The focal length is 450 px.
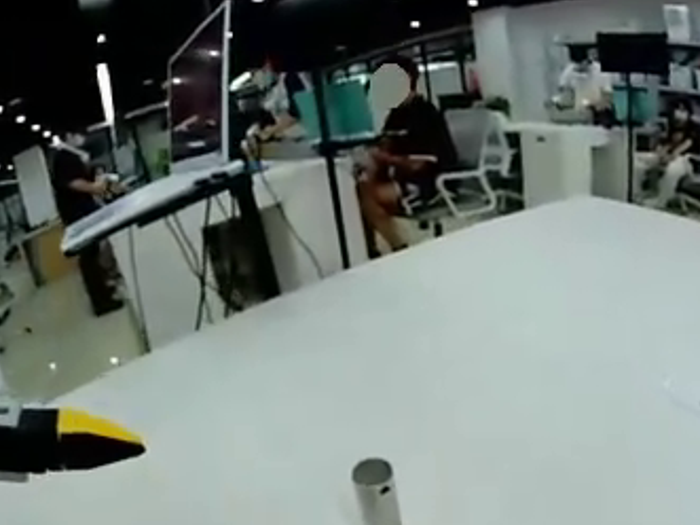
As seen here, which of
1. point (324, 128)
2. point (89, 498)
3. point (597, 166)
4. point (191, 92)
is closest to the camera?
point (89, 498)

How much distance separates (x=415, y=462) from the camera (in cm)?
26.6

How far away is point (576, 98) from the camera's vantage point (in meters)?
3.996

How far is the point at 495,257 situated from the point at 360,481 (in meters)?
0.472

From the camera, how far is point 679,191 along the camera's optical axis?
3276 millimetres

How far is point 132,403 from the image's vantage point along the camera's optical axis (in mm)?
395

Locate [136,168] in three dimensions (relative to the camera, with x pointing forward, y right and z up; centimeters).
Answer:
(406.1, -208.9, 103.3)

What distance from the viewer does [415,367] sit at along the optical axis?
1.222 ft

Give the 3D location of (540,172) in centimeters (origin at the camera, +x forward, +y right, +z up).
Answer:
(315.5, 141.0, 73.9)

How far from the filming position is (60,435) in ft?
0.550

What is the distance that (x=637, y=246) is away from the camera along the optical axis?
58.5cm

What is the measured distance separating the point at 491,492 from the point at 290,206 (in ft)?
6.202

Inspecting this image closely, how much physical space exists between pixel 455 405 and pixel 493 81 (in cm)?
600.4

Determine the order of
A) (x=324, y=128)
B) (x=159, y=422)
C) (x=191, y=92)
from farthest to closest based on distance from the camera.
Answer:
(x=324, y=128), (x=191, y=92), (x=159, y=422)

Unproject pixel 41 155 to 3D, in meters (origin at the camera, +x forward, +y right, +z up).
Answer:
(4.234, -3.524, 1.473)

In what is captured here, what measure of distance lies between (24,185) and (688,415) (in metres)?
5.662

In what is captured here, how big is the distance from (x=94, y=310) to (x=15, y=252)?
1.654 m

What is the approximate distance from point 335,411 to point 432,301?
0.203m

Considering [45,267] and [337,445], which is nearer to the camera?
[337,445]

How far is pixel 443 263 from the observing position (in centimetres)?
59.8

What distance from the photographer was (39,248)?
3.882m

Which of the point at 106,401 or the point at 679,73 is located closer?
the point at 106,401

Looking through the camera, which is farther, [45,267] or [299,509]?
[45,267]
